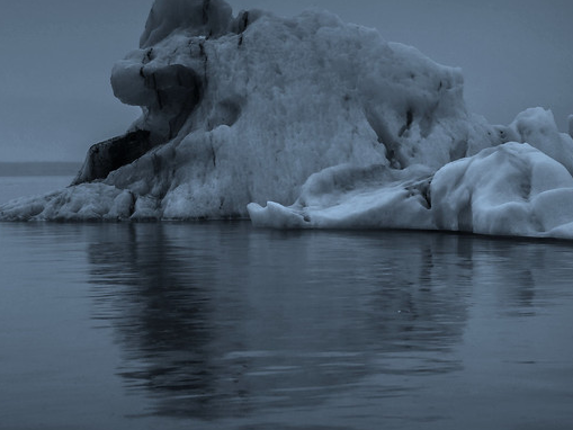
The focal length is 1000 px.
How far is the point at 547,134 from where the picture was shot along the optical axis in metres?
33.7

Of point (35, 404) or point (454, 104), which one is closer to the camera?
point (35, 404)

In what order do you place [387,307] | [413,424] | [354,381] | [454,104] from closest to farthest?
[413,424] → [354,381] → [387,307] → [454,104]

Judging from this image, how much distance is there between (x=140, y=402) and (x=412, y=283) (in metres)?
8.03

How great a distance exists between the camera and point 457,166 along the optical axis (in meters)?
25.8

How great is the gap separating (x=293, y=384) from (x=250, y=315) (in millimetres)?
3759

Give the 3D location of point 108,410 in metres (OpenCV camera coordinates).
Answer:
(-1.20, 1.32, 6.65)

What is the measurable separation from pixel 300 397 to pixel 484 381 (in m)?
1.54

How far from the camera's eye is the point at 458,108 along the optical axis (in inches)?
1312

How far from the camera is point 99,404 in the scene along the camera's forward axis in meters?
6.82

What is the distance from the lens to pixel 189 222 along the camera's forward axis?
1201 inches

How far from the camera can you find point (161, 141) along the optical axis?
119ft

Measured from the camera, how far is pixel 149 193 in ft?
110

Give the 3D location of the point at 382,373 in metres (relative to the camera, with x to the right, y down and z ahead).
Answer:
(0.75, 1.24, 7.86)

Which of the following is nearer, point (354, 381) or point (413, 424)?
point (413, 424)

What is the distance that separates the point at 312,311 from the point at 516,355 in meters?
3.26

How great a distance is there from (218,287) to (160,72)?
20.6m

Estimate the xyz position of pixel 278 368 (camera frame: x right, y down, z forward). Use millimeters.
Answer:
(-64, 1244, 8054)

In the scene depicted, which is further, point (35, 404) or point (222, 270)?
point (222, 270)

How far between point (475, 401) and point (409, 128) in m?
25.9

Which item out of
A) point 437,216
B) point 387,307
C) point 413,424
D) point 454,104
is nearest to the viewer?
point 413,424

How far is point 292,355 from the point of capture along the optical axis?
868 cm

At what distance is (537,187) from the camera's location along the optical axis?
23826 mm
